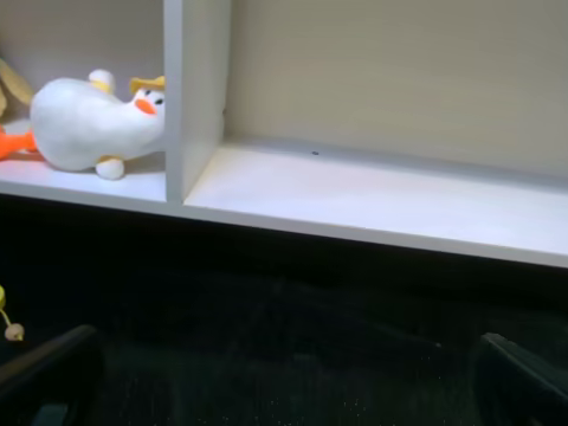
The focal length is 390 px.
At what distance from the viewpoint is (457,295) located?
391 millimetres

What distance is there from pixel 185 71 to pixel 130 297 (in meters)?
0.193

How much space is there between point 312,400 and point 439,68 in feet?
1.240

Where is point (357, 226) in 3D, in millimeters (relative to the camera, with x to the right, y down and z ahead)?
(59, 11, 310)

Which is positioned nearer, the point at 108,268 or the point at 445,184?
the point at 108,268

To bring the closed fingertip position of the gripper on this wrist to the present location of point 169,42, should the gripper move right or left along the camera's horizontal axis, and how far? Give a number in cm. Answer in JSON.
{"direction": "left", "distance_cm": 7.8}

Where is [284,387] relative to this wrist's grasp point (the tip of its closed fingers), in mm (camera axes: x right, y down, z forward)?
(-1, 89, 176)

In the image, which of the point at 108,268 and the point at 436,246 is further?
the point at 108,268

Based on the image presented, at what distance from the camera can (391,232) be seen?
1.018 feet

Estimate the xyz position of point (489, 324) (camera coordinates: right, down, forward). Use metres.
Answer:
(0.192, 0.104, 0.357)

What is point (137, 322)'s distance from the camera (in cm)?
31.1

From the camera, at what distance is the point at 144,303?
0.331 metres

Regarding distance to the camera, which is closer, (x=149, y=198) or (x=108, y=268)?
(x=149, y=198)

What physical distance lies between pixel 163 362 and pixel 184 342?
0.074ft

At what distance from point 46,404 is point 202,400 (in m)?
0.202

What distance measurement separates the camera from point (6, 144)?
1.085ft

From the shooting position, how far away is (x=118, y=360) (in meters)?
0.277

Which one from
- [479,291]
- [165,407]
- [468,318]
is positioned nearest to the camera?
[165,407]

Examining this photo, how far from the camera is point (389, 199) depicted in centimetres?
37.0

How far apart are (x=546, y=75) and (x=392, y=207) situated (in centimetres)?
26.8

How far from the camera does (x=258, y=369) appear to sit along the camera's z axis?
28.4 centimetres

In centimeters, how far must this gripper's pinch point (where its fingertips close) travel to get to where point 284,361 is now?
21.1

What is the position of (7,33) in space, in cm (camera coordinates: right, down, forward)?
(-28.8, -18.7, 40.6)

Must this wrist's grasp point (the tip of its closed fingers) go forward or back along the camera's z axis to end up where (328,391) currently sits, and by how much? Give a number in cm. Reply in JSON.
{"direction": "forward", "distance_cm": 17.7}

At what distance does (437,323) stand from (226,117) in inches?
12.85

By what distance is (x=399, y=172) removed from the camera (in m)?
0.440

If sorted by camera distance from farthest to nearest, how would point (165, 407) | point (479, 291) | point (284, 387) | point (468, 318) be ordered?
point (479, 291), point (468, 318), point (284, 387), point (165, 407)
